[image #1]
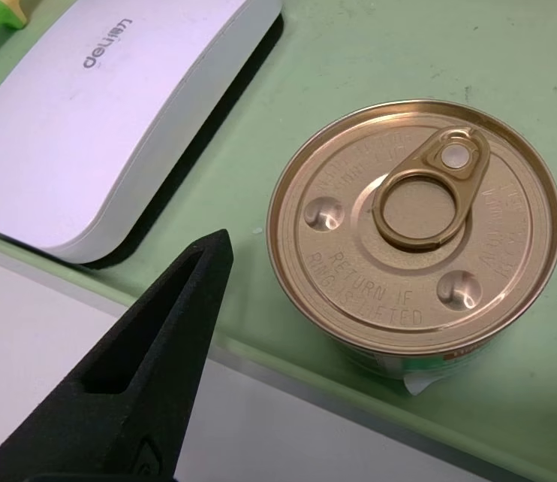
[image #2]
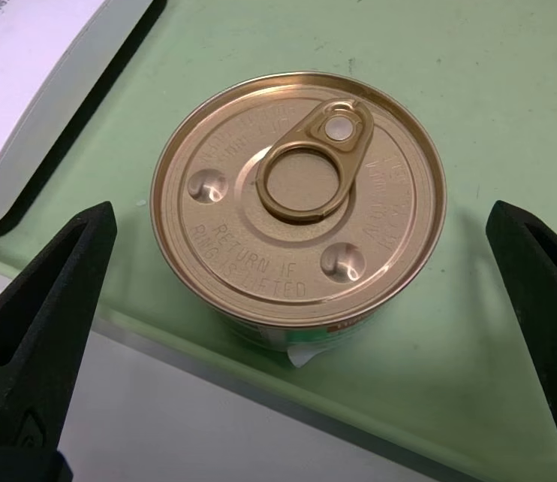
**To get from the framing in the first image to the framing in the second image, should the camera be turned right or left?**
right

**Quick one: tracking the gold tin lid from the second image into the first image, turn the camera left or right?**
right

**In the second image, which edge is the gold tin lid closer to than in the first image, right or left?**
left

